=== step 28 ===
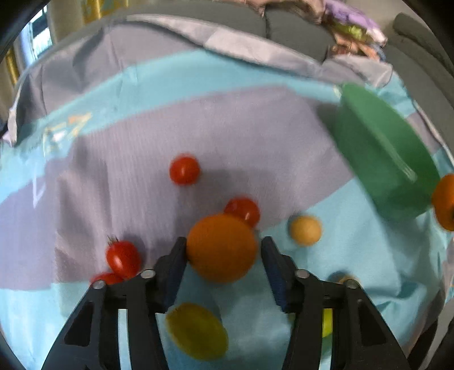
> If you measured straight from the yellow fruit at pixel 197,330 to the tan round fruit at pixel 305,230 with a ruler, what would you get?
102 mm
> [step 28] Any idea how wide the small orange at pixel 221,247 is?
43 mm
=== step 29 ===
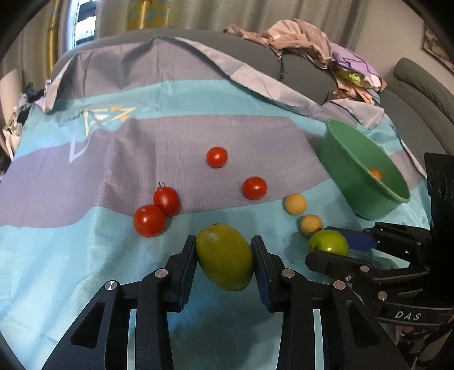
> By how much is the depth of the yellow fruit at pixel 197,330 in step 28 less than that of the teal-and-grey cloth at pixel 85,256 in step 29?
27 mm
